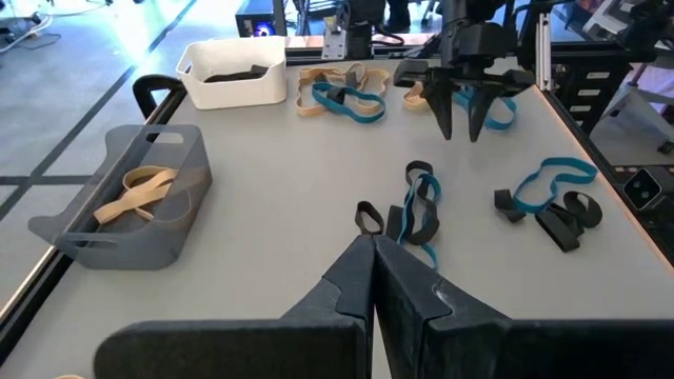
If the dark grey basket at (132, 243) stays put, does the white basket at (216, 57) need a nudge closer to the camera or farther from the camera to meet it?
[1] farther [2] closer
Answer: [2] closer
Take the white basket at (216, 57) as the reference point: in the frame, is the dark grey basket at (132, 243) up or down from it?
[1] down [2] up
Answer: [1] down
Does the white basket at (216, 57) measure less than 30 cm in width?
[1] Yes [2] No
Answer: [1] Yes
Is the dark grey basket at (132, 243) wider than a width of 10 cm?
[1] No [2] Yes
Answer: [2] Yes
In which direction, left or right, would the white basket at (216, 57) need to slide to be horizontally centred in this wrist-camera image?
[1] left [2] right
Answer: [2] right
